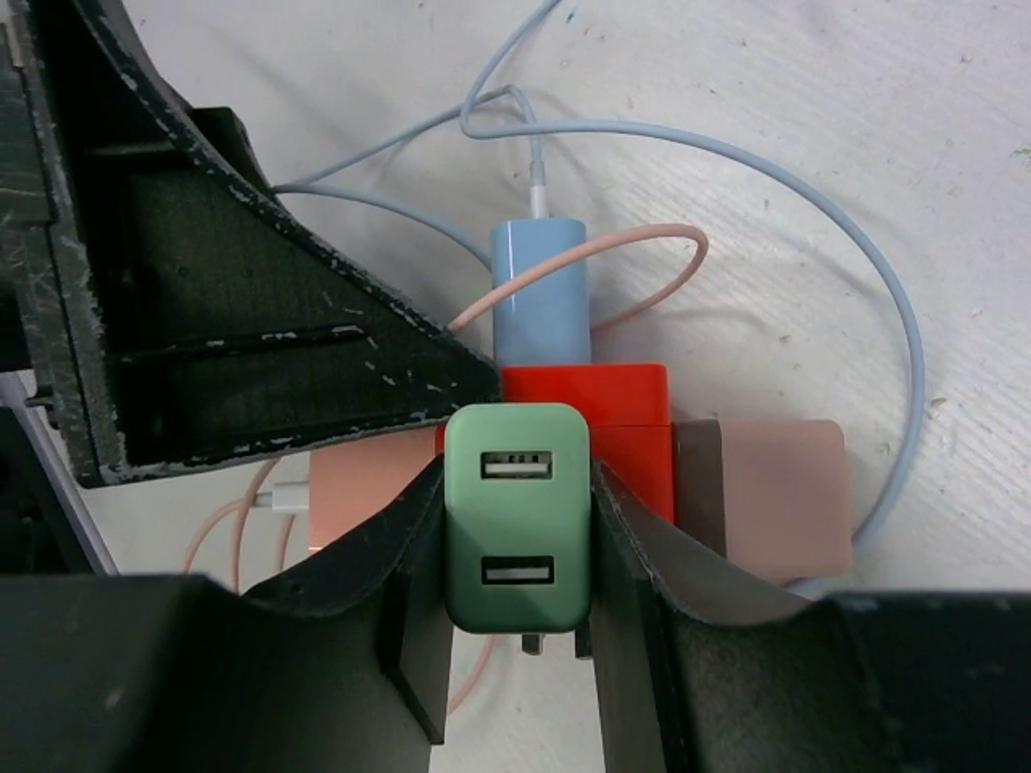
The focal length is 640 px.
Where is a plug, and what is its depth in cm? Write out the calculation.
Position in the image: (517, 459)
Endpoints: (517, 405), (517, 632)
Span in the image = 632 − 405 = 227 px
Real span ≈ 3.9 cm
Depth = focal length × real span / span in the image = 640 × 3.9 / 227 = 11.0 cm
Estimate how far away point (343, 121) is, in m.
0.290
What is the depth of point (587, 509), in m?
0.110
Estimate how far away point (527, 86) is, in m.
0.245
